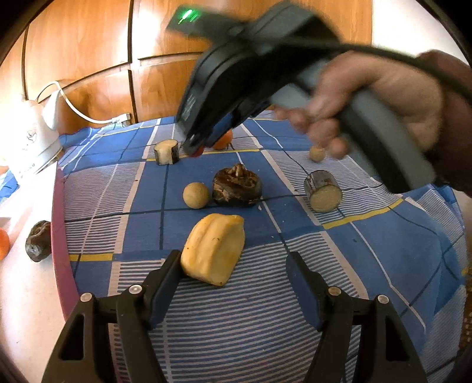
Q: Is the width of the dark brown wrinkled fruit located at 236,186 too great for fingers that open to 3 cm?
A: yes
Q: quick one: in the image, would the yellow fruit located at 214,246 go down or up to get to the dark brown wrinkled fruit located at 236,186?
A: up
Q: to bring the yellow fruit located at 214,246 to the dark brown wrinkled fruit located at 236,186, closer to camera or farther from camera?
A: farther
